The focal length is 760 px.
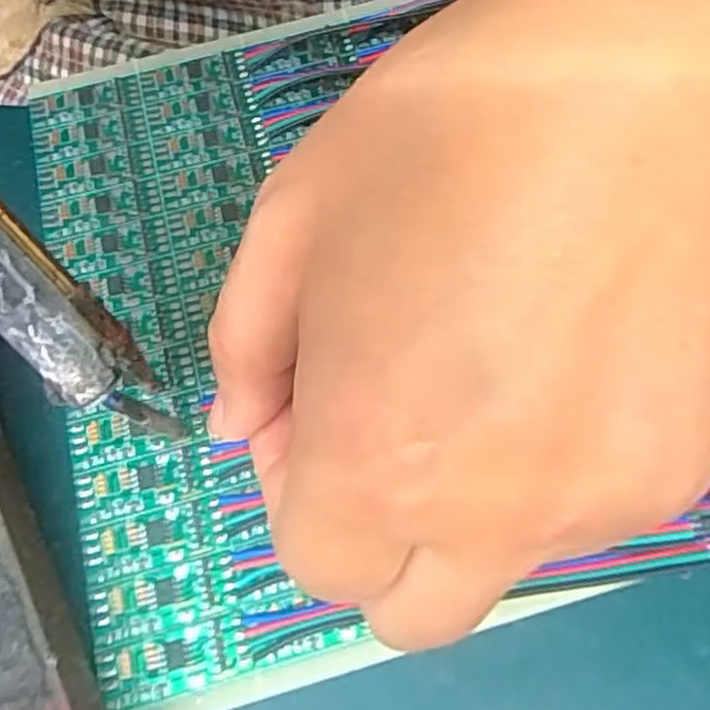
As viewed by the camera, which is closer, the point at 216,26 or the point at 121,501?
the point at 121,501

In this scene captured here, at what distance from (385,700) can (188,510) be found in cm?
5.6

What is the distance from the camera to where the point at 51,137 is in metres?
0.204

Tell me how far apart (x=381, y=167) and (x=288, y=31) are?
0.124 meters

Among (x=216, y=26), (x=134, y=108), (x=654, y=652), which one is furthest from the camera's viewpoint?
(x=216, y=26)

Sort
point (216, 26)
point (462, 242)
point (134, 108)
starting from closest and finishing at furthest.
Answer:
point (462, 242) < point (134, 108) < point (216, 26)

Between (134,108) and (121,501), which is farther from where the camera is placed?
(134,108)

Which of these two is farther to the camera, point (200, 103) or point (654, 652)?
point (200, 103)

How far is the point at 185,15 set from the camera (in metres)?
0.276

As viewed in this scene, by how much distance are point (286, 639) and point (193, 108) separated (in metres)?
0.135

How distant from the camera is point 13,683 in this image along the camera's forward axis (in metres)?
0.157

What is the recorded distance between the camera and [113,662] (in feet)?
0.578

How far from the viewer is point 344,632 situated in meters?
0.179

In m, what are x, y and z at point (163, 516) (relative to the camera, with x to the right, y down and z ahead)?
(-0.044, 0.034, 0.183)

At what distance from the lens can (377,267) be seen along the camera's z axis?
4.43 inches

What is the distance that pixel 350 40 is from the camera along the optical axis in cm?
21.2

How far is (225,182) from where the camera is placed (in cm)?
20.2

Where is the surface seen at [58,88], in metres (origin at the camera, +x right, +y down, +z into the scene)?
(-0.088, -0.079, 0.209)

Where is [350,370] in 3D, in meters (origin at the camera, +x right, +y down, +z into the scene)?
(-0.001, 0.001, 0.111)

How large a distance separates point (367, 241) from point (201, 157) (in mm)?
108

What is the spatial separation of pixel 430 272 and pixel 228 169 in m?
0.111

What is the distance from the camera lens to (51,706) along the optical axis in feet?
0.515
